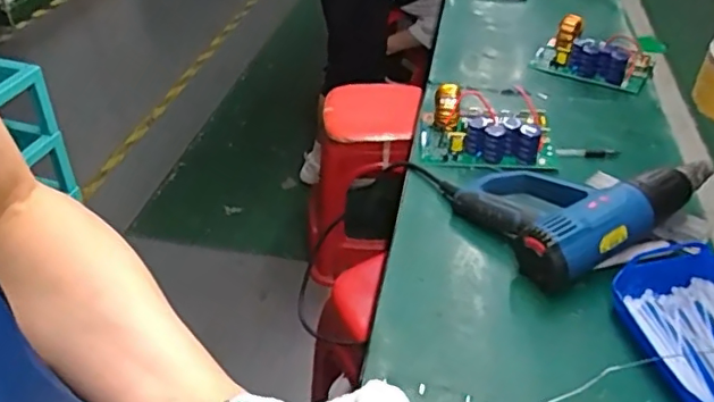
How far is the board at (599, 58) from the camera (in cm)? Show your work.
Edge pixels: (540, 46), (650, 77)
Actual size ≈ 21.0 cm
Apparent size = sqrt((650 - 540)^2 + (77 - 46)^2) = 114 px
Focal length ≈ 630 px
Depth = focal length * actual size / apparent size = 630 * 21.0 / 114 = 116.1 cm
